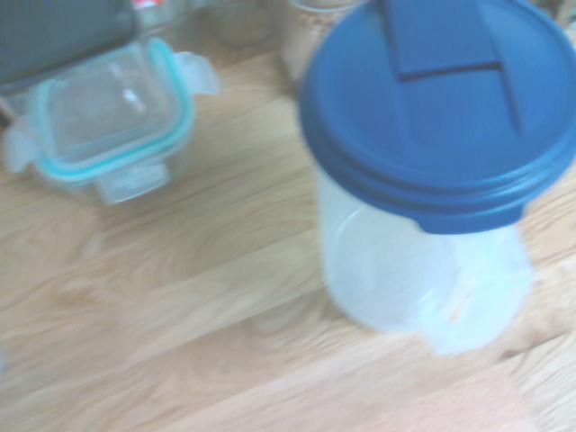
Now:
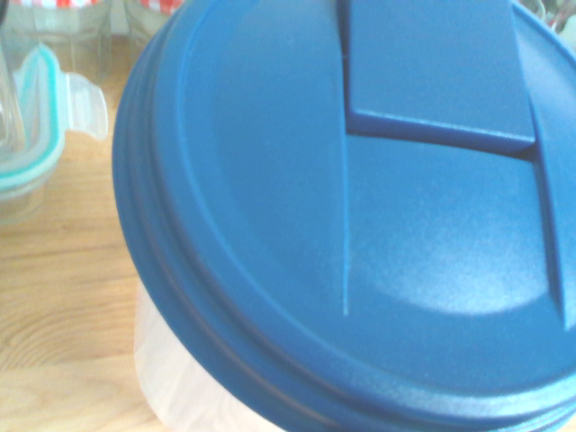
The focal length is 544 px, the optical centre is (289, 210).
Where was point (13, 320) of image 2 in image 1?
[197, 238]
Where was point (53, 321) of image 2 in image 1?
[223, 233]
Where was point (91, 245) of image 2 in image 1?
[231, 176]
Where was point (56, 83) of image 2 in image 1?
[172, 63]
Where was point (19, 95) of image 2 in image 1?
[152, 80]
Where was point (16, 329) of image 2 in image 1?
[201, 243]
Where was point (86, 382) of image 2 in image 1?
[257, 266]
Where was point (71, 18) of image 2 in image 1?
[164, 9]
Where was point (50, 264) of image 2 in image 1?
[208, 195]
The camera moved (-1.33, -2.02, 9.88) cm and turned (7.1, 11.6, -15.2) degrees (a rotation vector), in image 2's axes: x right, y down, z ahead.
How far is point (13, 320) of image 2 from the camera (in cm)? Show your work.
Match in image 1: (197, 238)
Lens distortion: small
Corrected for the turn = (197, 238) rotated by (-7.1, -11.6, 15.2) degrees = (64, 267)
Parallax in y = 267 - 320 = -53 px
Pixels from centre = 267 - 210 = 57 px
Depth = (focal length * move down - pixels from centre * move ahead) / parallax = (544 * (-2.02) - 57 * 9.88) / (-53) = (-1098.88 - 563.16) / (-53) = -1662.04 / (-53) = 31.4 cm
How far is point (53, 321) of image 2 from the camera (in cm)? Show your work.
Match in image 1: (223, 233)
Lens distortion: small
Corrected for the turn = (223, 233) rotated by (-7.1, -11.6, 15.2) degrees = (93, 269)
Parallax in y = 269 - 321 = -52 px
Pixels from centre = 269 - 210 = 59 px
Depth = (focal length * move down - pixels from centre * move ahead) / parallax = (544 * (-2.02) - 59 * 9.88) / (-52) = (-1098.88 - 582.92) / (-52) = -1681.8 / (-52) = 32.3 cm
